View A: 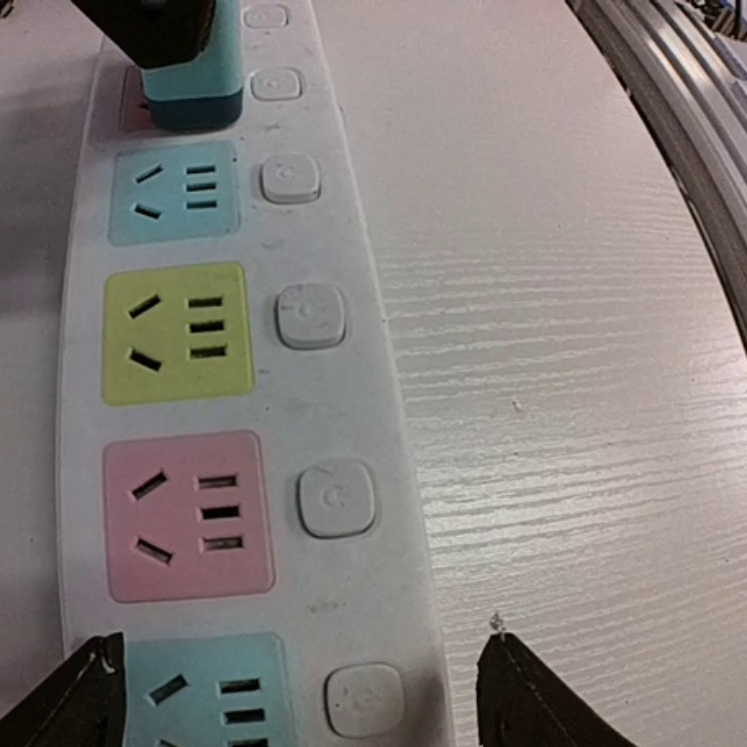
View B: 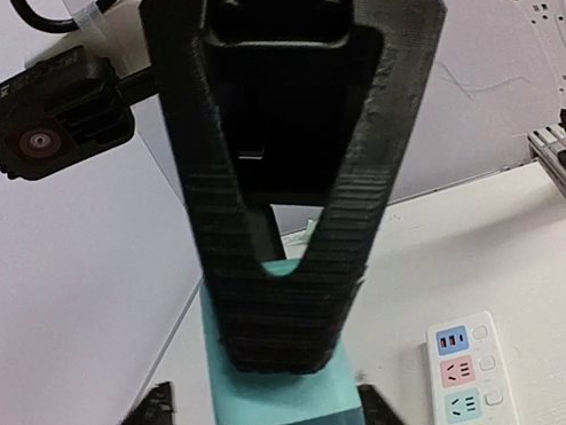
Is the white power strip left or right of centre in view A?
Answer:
left
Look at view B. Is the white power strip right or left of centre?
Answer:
right
